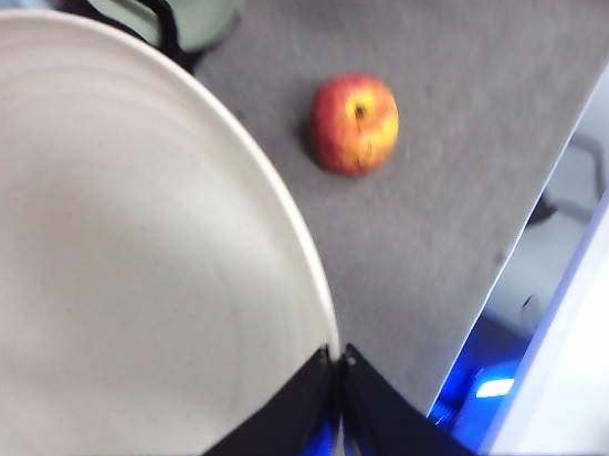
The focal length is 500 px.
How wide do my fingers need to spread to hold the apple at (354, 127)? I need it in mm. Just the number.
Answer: 72
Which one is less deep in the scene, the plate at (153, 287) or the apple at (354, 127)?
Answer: plate
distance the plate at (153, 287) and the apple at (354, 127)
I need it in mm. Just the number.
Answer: 264
